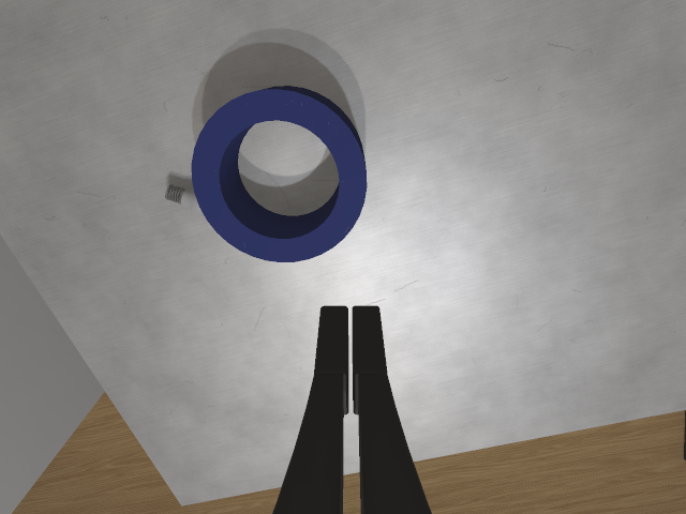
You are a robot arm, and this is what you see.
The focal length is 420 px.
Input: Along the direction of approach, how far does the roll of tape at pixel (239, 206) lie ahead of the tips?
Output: About 18.8 centimetres
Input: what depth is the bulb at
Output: About 30.7 centimetres
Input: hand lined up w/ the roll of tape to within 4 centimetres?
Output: No
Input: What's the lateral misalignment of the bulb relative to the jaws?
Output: Left: 11.9 centimetres
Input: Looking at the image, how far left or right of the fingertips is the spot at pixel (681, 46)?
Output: Right: 21.5 centimetres
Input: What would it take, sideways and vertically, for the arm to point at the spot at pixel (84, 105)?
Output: Left: 18.6 centimetres, up: 2.4 centimetres
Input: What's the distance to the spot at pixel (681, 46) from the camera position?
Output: About 27.5 centimetres
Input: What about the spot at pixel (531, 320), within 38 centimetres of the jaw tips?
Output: Yes
